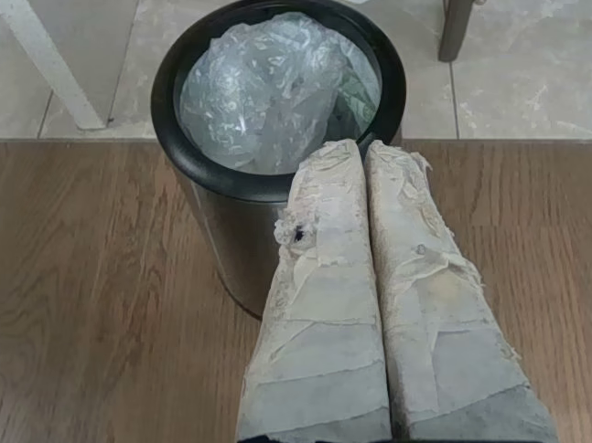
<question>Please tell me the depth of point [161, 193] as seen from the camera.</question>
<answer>Close to 0.828 metres.</answer>
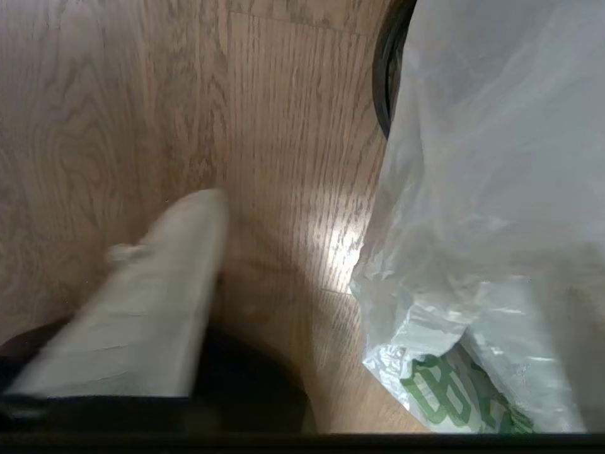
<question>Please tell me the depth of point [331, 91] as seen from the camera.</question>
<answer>Close to 0.407 metres.</answer>
